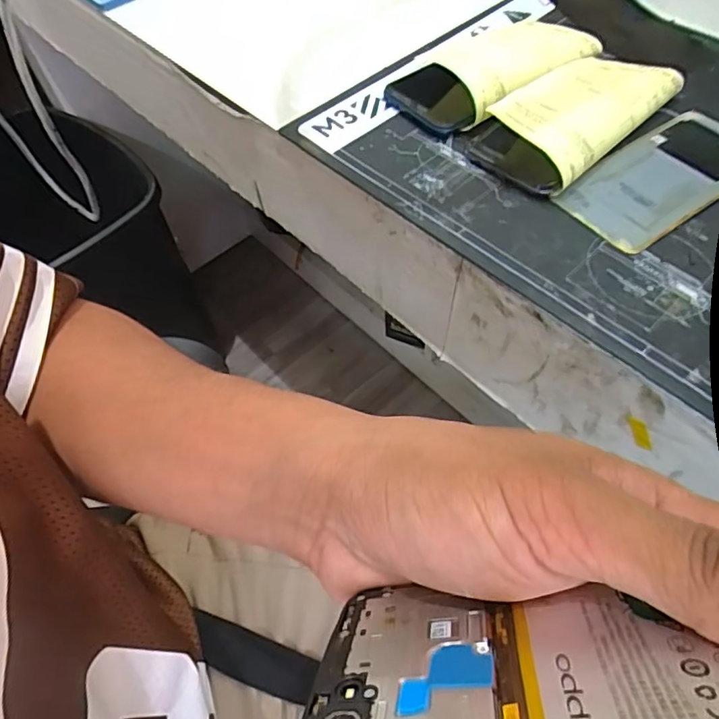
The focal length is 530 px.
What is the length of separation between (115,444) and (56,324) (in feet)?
0.24

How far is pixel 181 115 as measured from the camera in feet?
1.75

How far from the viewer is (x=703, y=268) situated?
313 millimetres

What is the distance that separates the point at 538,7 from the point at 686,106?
0.18 m

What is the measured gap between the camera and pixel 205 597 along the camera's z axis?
38.4 cm

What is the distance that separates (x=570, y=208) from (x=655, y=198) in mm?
53

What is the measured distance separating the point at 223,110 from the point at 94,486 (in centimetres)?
33.6

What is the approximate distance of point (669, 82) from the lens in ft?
1.25

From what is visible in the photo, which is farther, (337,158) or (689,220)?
(337,158)

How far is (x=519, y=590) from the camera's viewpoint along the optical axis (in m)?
0.13

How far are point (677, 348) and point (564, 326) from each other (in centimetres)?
5.7

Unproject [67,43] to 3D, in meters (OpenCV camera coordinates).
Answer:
(-0.357, -0.387, 0.654)

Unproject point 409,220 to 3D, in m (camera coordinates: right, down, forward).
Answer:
(0.033, -0.092, 0.354)

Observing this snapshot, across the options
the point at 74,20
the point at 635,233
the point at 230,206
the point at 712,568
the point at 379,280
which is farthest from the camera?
the point at 230,206

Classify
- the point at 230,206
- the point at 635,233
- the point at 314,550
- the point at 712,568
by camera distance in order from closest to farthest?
the point at 712,568, the point at 314,550, the point at 635,233, the point at 230,206

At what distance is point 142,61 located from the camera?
51.5 cm

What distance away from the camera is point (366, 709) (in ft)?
0.38

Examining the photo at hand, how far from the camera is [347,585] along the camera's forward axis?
0.530 ft

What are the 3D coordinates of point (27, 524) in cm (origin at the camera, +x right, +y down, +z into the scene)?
(-12.6, 6.3, 20.3)

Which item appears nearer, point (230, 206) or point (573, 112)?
point (573, 112)

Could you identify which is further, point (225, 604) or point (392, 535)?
point (225, 604)

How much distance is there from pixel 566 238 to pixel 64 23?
2.062 feet

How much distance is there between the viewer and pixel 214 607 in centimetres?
38.1
